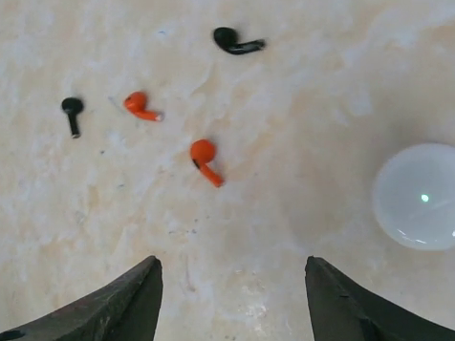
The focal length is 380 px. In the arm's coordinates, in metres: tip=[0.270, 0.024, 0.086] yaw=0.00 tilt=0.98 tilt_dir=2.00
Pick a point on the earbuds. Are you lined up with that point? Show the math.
Earbuds: pixel (203, 152)
Spot straight below the gripper: (308, 245)
Gap right in the image: about -0.067 m
Gap up in the image: about 0.056 m
Image right, in the arm's axes = (cos(yaw), sin(yaw)) = (cos(0.00), sin(0.00)) = (1.000, 0.000)
Image up, in the arm's axes = (-sin(yaw), cos(yaw)) = (0.000, 1.000)
Move = gap right * image right + gap up * image up = -0.067 * (1.000, 0.000) + 0.056 * (0.000, 1.000) = (-0.067, 0.056) m
Target = tip + move = (0.270, 0.024) + (-0.067, 0.056) = (0.203, 0.080) m
Length of the move = sqrt((-0.067)^2 + 0.056^2) = 0.087 m
Lined up (within 0.02 m)? 0.087 >= 0.02, so no
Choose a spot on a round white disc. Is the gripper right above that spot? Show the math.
Round white disc: pixel (429, 196)
Spot straight below the gripper: (308, 245)
Gap right in the image: about 0.063 m
Gap up in the image: about 0.028 m
Image right, in the arm's axes = (cos(yaw), sin(yaw)) = (cos(0.00), sin(0.00)) = (1.000, 0.000)
Image up, in the arm's axes = (-sin(yaw), cos(yaw)) = (0.000, 1.000)
Move = gap right * image right + gap up * image up = 0.063 * (1.000, 0.000) + 0.028 * (0.000, 1.000) = (0.063, 0.028) m
Target = tip + move = (0.270, 0.024) + (0.063, 0.028) = (0.333, 0.052) m
Length of the move = sqrt(0.063^2 + 0.028^2) = 0.069 m
Lined up (within 0.02 m)? 0.069 >= 0.02, so no
